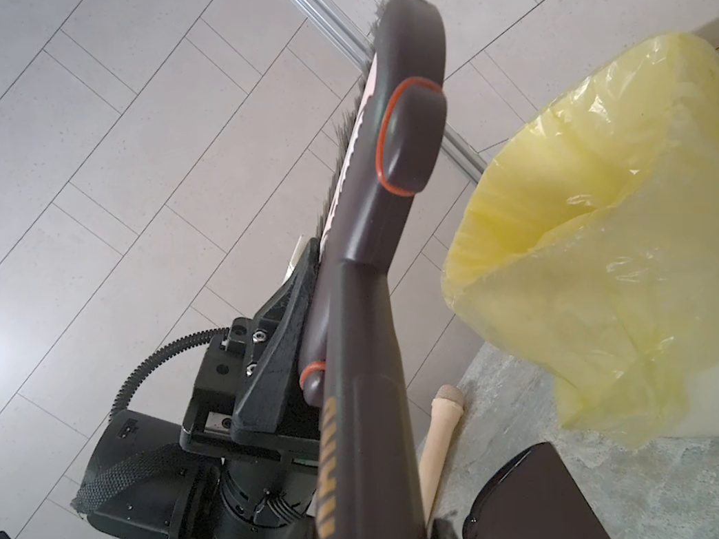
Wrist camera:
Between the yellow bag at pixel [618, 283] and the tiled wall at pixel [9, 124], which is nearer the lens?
The yellow bag
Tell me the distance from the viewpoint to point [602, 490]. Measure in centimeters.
46.7cm
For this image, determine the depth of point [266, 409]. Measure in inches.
9.2in
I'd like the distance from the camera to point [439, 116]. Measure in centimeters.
14.7cm
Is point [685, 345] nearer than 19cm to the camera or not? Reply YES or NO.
NO
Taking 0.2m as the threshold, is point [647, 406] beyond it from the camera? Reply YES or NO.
YES
